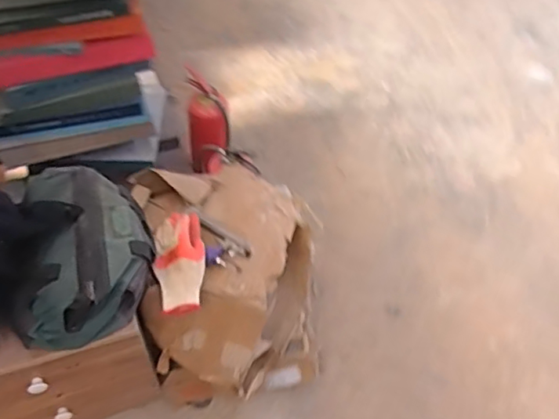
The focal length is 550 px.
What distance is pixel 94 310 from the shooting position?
41.95 inches

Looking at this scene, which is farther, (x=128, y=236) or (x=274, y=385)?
(x=274, y=385)

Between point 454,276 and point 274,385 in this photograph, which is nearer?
point 274,385

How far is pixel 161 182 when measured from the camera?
140.9 centimetres

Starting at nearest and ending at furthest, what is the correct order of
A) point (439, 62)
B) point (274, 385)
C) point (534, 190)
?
point (274, 385)
point (534, 190)
point (439, 62)

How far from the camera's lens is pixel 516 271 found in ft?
5.94

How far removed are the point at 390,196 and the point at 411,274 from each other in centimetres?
31.2

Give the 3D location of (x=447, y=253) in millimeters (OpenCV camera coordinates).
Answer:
(569, 149, 1844)

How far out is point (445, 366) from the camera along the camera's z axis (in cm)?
164.1

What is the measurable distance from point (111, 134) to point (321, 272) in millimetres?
786

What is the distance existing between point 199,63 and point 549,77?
147.4 cm

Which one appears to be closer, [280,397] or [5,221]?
[5,221]

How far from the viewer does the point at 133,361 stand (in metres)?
1.25

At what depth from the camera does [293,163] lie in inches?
81.19

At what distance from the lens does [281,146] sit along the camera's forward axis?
2104mm

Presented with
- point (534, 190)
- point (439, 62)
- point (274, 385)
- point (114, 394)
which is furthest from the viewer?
point (439, 62)

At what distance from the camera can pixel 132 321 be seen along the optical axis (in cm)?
116.2

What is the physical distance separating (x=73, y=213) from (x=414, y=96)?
157.1 centimetres

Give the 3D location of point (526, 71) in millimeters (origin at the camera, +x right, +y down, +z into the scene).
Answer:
(1037, -579, 2284)

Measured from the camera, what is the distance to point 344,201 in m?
1.96

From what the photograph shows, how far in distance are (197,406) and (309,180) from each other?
0.88 metres

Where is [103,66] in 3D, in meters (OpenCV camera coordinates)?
(-0.479, -0.390, 1.523)

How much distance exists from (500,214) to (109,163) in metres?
1.35
